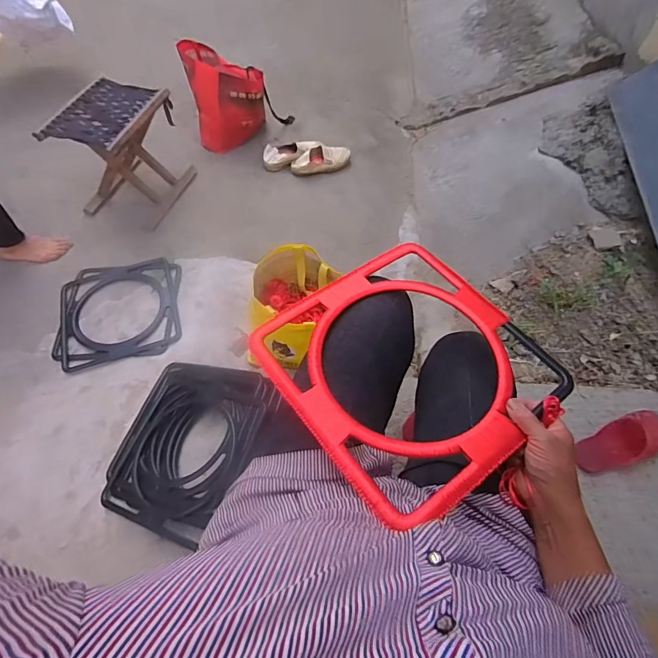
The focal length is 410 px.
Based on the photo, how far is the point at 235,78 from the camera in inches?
52.42

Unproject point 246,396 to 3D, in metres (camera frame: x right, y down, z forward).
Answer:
(-0.202, 0.164, 1.008)

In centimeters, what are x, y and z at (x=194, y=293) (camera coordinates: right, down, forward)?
(-39.5, -10.6, 121.9)

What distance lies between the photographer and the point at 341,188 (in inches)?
59.29

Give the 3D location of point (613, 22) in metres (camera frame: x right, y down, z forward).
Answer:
(0.980, -1.056, 1.427)

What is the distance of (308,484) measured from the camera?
1.586 ft

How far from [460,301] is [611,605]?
38.2 cm

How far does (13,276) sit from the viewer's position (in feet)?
4.08

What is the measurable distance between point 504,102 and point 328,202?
0.78 metres

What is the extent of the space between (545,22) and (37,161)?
6.503ft

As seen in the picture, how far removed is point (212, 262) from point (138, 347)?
1.106ft

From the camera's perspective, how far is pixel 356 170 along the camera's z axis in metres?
1.54

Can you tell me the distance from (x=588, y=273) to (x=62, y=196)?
1.65 metres

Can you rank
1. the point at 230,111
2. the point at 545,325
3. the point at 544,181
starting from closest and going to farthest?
the point at 545,325 < the point at 544,181 < the point at 230,111

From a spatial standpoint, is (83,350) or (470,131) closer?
(83,350)

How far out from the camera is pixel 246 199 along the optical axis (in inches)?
55.65

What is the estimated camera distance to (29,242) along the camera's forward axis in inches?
51.11

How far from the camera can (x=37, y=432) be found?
101.7 cm

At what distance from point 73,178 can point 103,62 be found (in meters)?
0.65

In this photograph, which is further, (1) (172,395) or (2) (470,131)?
(2) (470,131)

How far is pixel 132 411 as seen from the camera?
1.05 metres

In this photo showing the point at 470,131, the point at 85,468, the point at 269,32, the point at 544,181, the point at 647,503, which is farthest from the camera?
the point at 269,32

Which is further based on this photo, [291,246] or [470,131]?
[470,131]
